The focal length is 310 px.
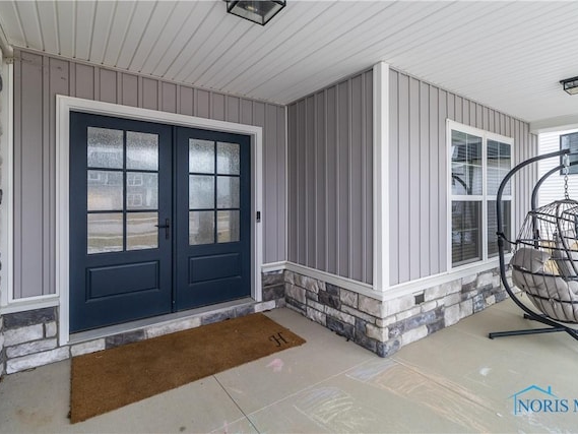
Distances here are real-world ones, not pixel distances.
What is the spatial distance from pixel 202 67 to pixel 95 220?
1756 mm

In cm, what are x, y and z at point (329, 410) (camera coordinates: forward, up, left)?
(202, -125, -26)

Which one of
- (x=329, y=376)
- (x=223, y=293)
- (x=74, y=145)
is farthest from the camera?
(x=223, y=293)

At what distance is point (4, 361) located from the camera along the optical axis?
2.49 metres

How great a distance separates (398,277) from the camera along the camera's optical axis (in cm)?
292

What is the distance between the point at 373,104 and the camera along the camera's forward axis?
9.28ft

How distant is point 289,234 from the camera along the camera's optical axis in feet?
13.2

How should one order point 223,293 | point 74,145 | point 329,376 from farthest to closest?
point 223,293 → point 74,145 → point 329,376

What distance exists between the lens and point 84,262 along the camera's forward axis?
2.97 m

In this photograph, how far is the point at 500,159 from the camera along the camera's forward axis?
4.24 metres

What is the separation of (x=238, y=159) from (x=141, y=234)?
4.55 feet

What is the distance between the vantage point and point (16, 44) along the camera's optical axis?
251 cm

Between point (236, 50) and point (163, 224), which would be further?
point (163, 224)

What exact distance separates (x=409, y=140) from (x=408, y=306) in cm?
160

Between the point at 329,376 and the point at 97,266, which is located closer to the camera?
the point at 329,376

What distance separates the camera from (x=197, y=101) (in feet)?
11.3

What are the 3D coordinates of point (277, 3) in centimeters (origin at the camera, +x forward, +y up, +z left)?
(193, 132, 7)

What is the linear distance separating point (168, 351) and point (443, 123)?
3.60 metres

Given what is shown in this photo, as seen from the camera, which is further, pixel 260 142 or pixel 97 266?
pixel 260 142

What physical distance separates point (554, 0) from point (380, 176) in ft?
5.14

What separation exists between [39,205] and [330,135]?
8.98 feet

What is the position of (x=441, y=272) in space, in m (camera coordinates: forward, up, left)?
(3.33, -0.60, -1.65)

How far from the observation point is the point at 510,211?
449 cm
